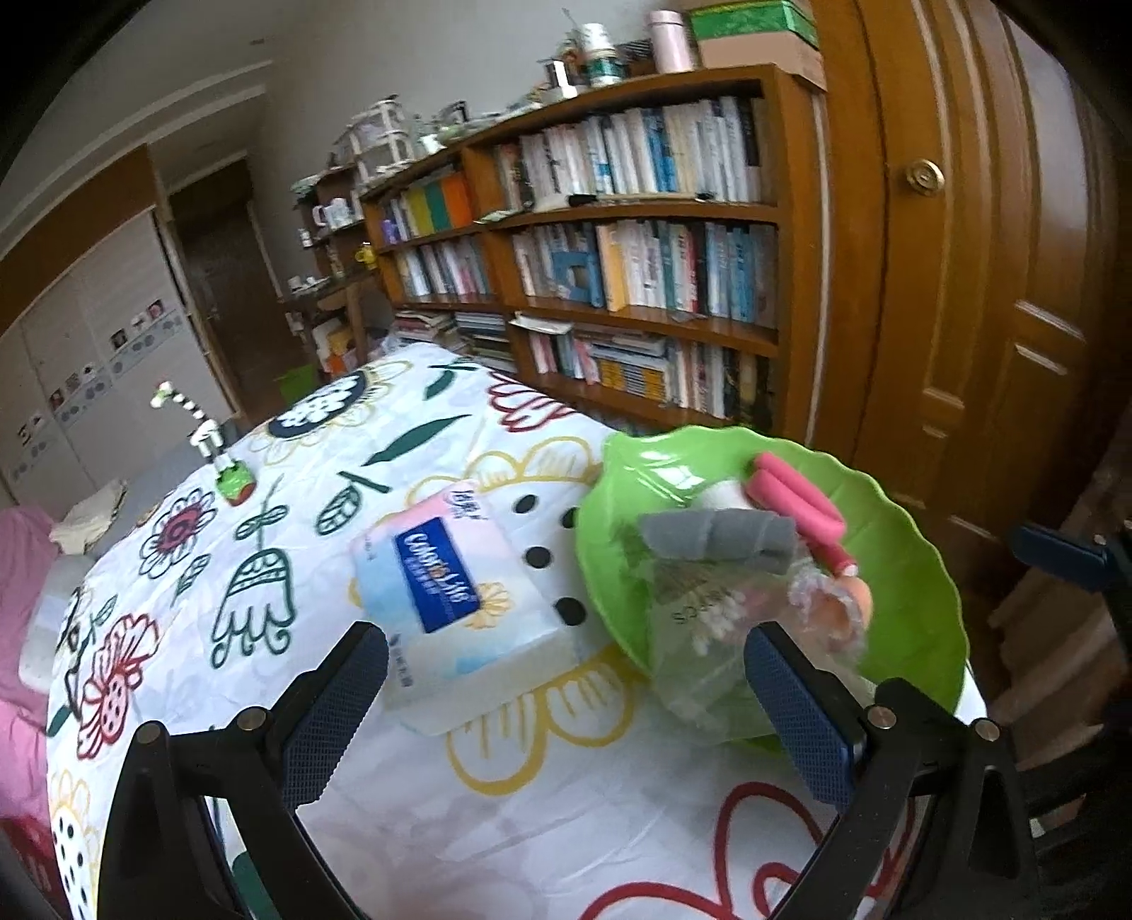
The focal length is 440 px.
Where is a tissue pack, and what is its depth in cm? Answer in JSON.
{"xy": [469, 627], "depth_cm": 18.5}
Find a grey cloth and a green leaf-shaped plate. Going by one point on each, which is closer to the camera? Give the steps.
Grey cloth: at (756, 538), depth: about 18.7 cm
Green leaf-shaped plate: at (917, 640), depth: about 16.4 cm
Depths: 16.4 < 18.7
Closer: green leaf-shaped plate
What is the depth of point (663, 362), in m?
1.000
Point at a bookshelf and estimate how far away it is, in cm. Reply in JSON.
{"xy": [796, 253], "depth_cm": 55.6}
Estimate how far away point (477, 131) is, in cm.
76.8
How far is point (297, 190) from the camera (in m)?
1.690
